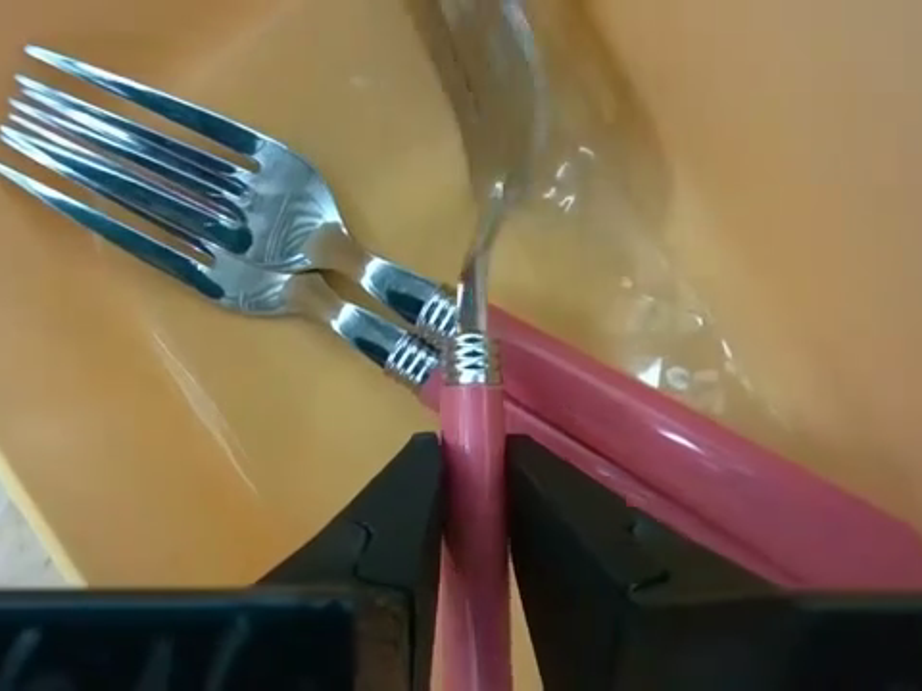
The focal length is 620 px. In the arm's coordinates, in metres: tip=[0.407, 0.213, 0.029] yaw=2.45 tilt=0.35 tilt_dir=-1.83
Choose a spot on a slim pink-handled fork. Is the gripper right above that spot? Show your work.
Slim pink-handled fork: pixel (410, 359)
Where the gripper would land: (474, 459)
Error right in the image ~ -0.013 m
Error up in the image ~ 0.016 m
Image right, in the arm's axes = (cos(yaw), sin(yaw)) = (cos(2.45), sin(2.45)) = (-0.770, 0.638)
Image up, in the arm's axes = (-sin(yaw), cos(yaw)) = (-0.638, -0.770)
Move = error right * image right + error up * image up = -0.013 * (-0.770, 0.638) + 0.016 * (-0.638, -0.770) = (0.000, -0.021) m
Goal = tip + move = (0.407, 0.213) + (0.000, -0.021) = (0.407, 0.192) m
Length of the move = sqrt(0.000**2 + (-0.021)**2) = 0.021 m
Lined up (within 0.02 m)? 0.021 >= 0.02, so no
